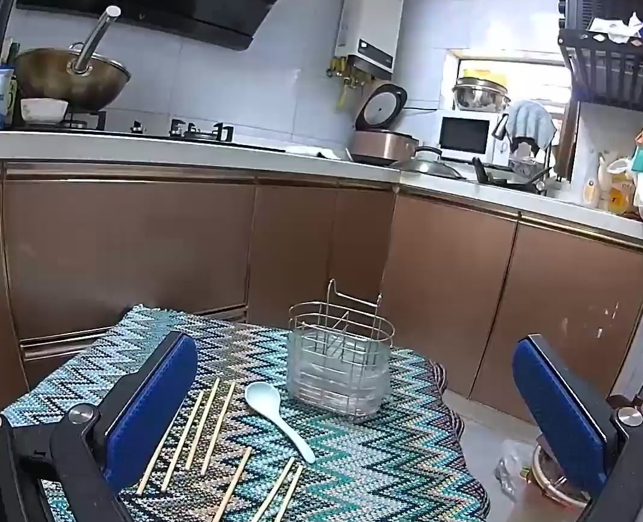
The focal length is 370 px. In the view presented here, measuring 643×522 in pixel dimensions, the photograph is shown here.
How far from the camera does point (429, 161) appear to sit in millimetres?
1283

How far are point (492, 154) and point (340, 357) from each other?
1.367 m

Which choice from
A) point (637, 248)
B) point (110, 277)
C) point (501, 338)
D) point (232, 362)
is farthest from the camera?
point (501, 338)

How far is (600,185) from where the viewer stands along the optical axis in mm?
1141

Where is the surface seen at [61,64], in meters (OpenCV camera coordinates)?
(-0.557, -0.385, 0.548)

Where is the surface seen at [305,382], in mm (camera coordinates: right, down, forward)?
(-24, 170, 502)

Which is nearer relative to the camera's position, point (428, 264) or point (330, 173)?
point (330, 173)

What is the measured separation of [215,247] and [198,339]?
247mm

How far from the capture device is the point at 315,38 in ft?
4.838

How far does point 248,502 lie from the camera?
0.325m

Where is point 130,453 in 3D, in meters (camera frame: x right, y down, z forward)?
(-0.050, 0.050, 0.077)

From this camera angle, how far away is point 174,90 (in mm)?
1129

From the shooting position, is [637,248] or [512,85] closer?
[637,248]

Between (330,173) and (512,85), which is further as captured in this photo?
(512,85)

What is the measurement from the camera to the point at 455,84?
5.143 ft

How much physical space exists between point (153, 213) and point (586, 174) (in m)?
1.527

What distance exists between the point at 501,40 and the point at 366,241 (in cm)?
122.8

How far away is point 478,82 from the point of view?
148.0cm

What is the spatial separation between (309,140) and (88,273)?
124.5 centimetres

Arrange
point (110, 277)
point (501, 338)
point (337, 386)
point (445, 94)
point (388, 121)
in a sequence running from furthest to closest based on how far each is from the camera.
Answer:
point (388, 121)
point (445, 94)
point (501, 338)
point (110, 277)
point (337, 386)

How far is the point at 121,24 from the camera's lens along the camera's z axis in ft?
2.947

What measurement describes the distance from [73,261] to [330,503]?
0.582 m

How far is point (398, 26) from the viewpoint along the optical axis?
1613mm
